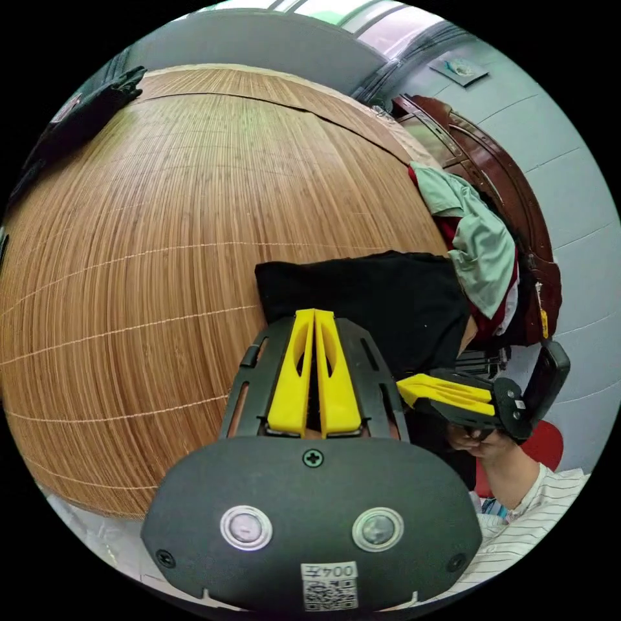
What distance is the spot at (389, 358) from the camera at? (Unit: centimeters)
The camera is 20 cm from the spot at (389, 358).
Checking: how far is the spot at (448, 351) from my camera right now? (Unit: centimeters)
Close to 26 cm.
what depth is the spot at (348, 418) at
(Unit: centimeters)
About 6 cm.
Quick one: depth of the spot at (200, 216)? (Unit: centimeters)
The camera is 14 cm from the spot at (200, 216).
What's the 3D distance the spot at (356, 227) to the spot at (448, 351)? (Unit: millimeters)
My estimate is 253 mm.
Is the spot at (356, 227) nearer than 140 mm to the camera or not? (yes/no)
No.
